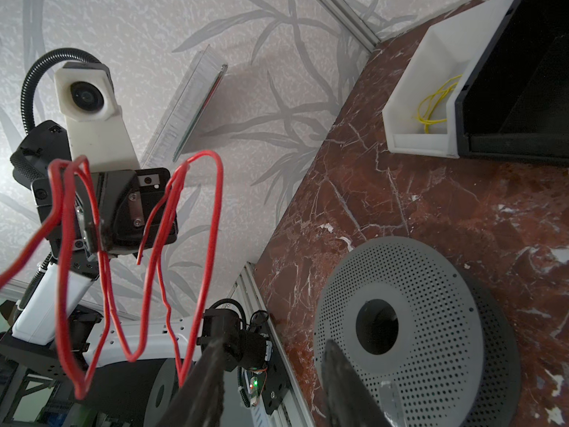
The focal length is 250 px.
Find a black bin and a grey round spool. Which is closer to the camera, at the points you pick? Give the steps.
Black bin: at (532, 111), depth ≈ 29.2 cm
Grey round spool: at (421, 379), depth ≈ 21.8 cm
Comparison: 21.8 < 29.2
Answer: grey round spool
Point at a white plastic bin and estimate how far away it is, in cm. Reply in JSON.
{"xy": [456, 40], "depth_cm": 38.2}
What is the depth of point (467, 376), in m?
0.194
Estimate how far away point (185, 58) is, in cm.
63.2
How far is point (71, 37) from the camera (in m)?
0.559
